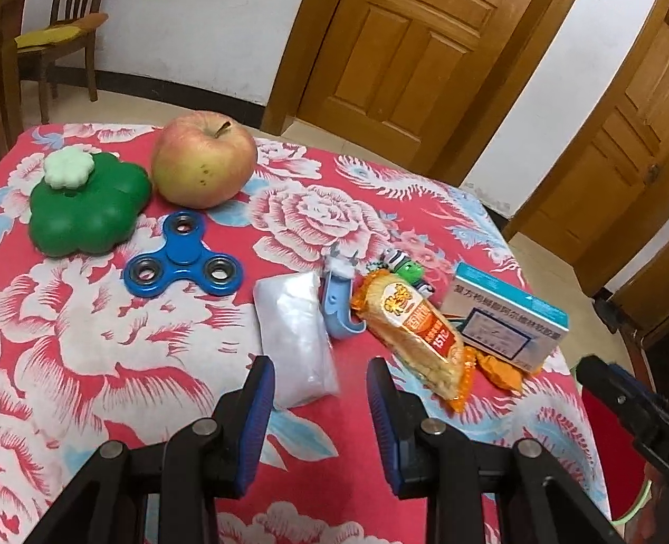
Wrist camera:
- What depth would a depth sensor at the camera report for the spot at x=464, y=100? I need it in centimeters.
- 134.0 cm
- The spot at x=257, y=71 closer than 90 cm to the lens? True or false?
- false
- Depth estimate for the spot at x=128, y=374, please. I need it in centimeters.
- 13.2 cm
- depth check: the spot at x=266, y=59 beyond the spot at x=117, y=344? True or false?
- true
